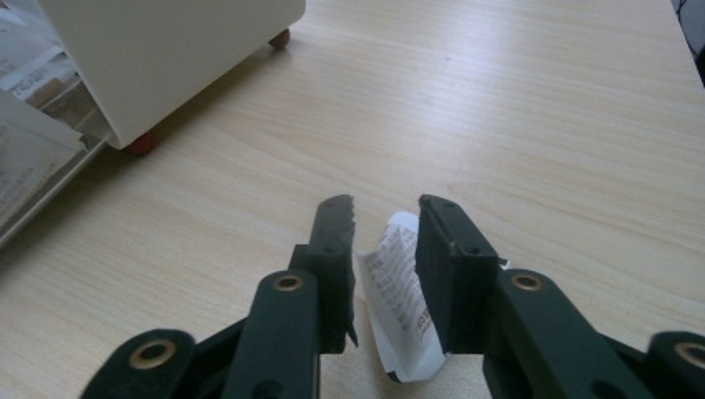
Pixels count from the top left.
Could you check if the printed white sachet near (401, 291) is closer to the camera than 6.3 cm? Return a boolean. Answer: false
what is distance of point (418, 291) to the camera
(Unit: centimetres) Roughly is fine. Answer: 10
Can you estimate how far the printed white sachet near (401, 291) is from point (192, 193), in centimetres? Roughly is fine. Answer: 11
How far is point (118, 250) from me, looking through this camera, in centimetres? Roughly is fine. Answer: 15
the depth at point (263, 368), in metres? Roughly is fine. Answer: 0.05
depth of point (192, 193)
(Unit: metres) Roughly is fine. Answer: 0.17
